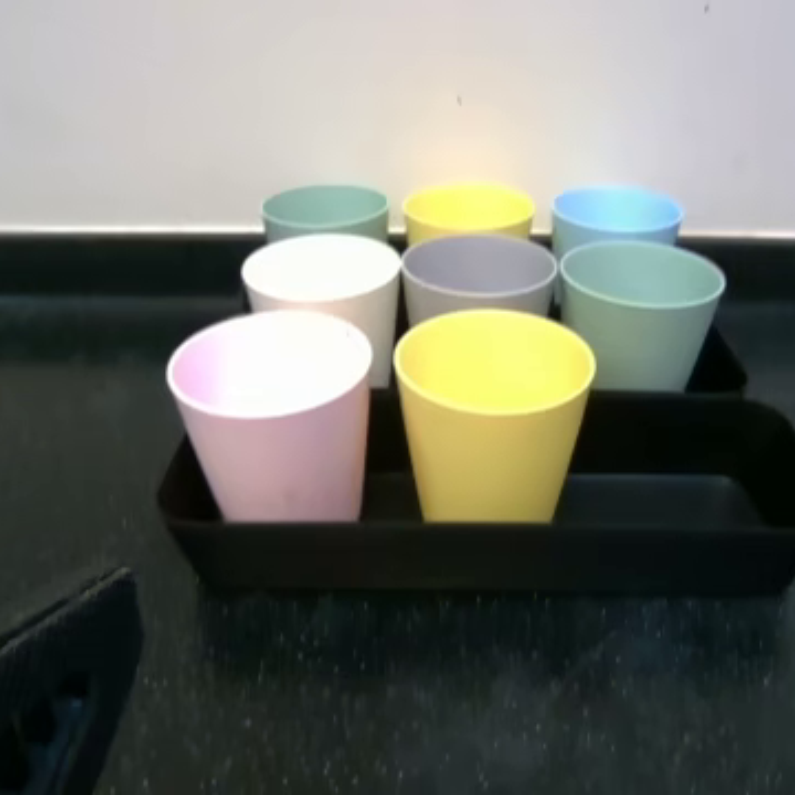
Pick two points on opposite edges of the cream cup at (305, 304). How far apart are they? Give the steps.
True size: about 6.5 cm
Edge pixels: (249, 298), (396, 314)
Size in pixels = sqrt((396 - 249)^2 + (314 - 298)^2) = 148 px
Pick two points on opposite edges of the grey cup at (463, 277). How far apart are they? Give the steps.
True size: about 7.6 cm
Edge pixels: (402, 283), (557, 270)
Size in pixels = sqrt((557 - 402)^2 + (283 - 270)^2) = 156 px
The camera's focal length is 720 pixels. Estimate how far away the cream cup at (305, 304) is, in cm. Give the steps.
Depth = focal length * true size / size in pixels = 720 * 6.5 / 148 = 31.6 cm
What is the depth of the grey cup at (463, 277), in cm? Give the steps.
Depth = focal length * true size / size in pixels = 720 * 7.6 / 156 = 35.1 cm
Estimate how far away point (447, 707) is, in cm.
24.4
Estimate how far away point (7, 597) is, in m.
0.284
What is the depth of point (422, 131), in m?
0.446
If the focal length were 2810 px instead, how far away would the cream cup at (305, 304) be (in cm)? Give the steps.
Depth = focal length * true size / size in pixels = 2810 * 6.5 / 148 = 123.4 cm
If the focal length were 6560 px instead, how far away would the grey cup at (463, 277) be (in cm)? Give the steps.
Depth = focal length * true size / size in pixels = 6560 * 7.6 / 156 = 319.6 cm
